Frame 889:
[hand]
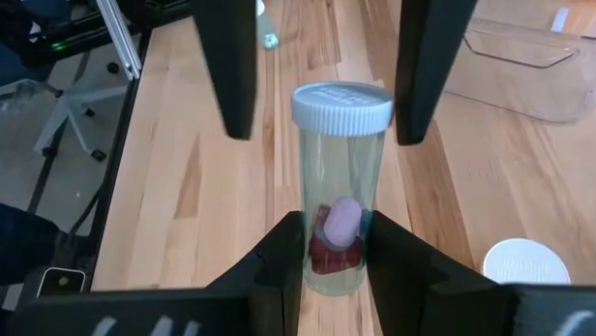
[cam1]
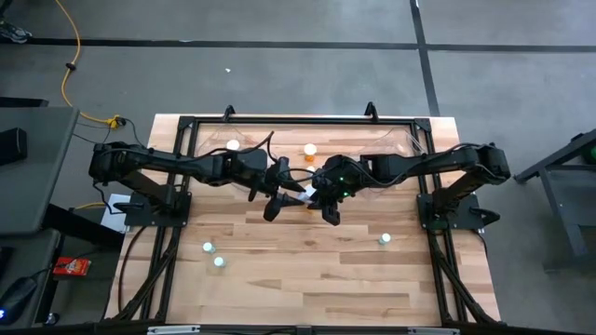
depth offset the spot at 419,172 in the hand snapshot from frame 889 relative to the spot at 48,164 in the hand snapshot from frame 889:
-141.0 cm.
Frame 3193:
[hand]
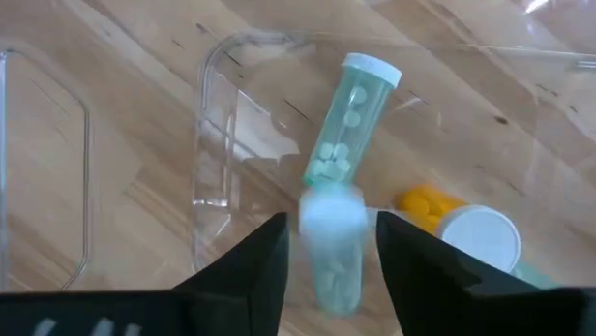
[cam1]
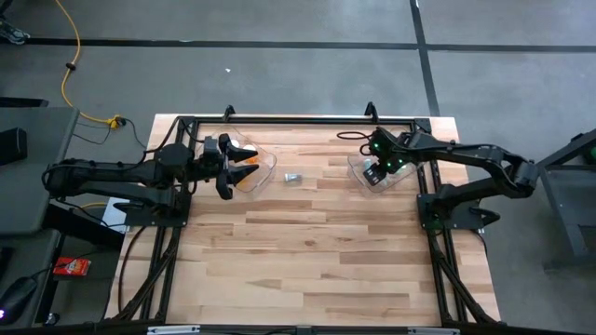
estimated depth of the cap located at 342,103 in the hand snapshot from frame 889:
7.3 cm.
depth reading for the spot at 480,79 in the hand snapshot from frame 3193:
15.5 cm.
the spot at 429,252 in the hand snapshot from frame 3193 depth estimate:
7.2 cm.
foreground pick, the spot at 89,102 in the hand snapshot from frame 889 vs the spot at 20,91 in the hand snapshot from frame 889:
The spot at 20,91 in the hand snapshot from frame 889.
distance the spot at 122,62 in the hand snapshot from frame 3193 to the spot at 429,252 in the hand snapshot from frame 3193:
17.8 cm.
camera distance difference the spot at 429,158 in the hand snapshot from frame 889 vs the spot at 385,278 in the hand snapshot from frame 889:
21.5 cm.
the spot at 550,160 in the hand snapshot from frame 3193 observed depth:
15.6 cm.
